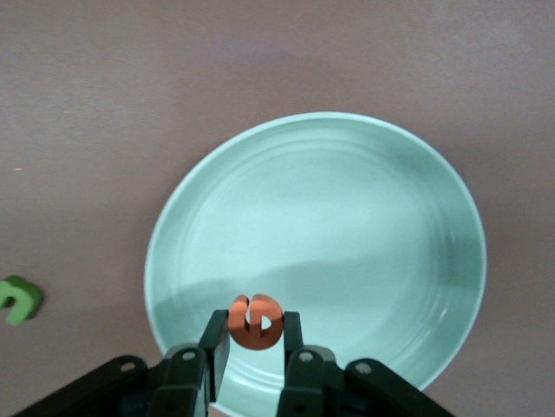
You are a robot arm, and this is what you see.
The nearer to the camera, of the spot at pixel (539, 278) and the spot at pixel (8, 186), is the spot at pixel (8, 186).
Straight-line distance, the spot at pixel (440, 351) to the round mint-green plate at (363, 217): 4.0 inches.
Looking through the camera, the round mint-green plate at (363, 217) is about 8.1 inches away.
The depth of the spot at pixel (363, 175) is 7.8 inches.
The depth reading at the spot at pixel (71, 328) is 8.4 inches.
